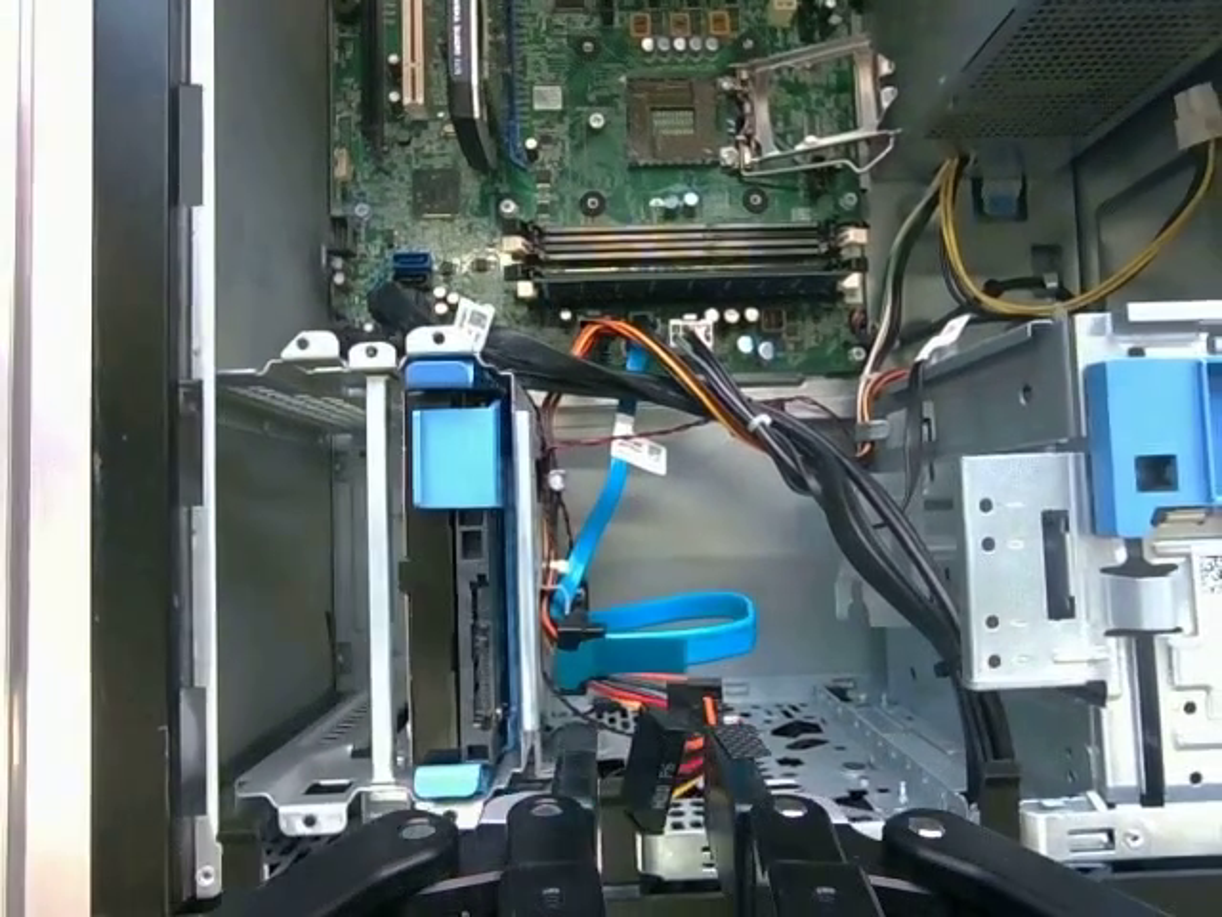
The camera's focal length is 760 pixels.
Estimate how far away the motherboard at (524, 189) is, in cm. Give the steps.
Physical size ~ 24.4 cm
Edge pixels: (333, 189), (863, 189)
Size in the image = 863 - 333 = 530 px
Depth = focal length * physical size / size in the image = 760 * 24.4 / 530 = 35.0 cm
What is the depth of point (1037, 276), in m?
0.36
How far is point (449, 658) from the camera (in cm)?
20.1
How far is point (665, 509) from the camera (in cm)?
35.9
